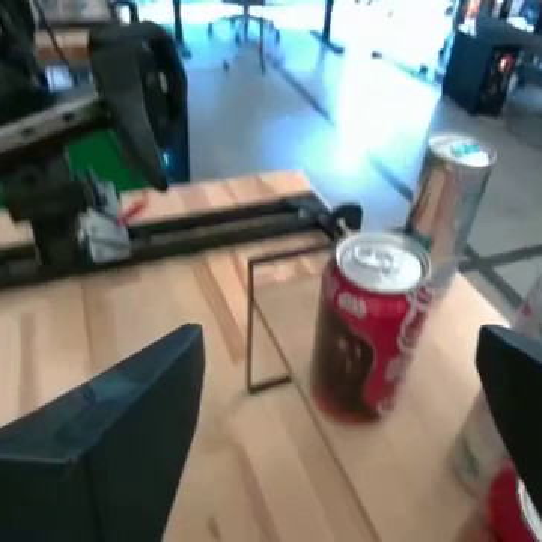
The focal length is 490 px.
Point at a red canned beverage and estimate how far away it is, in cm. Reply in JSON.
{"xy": [375, 292], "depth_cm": 25.9}
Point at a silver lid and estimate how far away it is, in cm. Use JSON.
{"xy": [381, 261], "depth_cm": 27.6}
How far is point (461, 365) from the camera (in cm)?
38.2
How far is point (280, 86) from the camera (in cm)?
369.7
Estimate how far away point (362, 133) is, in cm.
311.4
